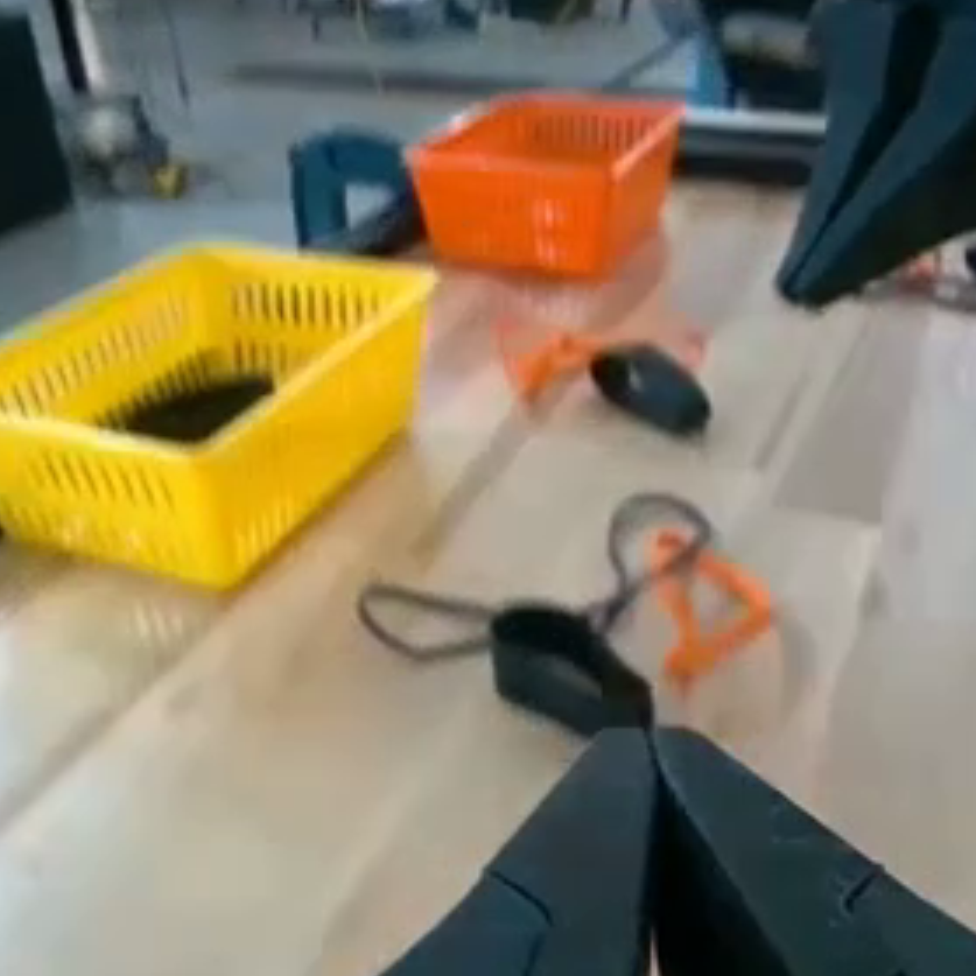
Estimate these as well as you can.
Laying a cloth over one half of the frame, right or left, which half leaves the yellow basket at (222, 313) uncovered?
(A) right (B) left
(A) right
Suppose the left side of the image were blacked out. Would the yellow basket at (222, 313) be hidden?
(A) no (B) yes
(B) yes
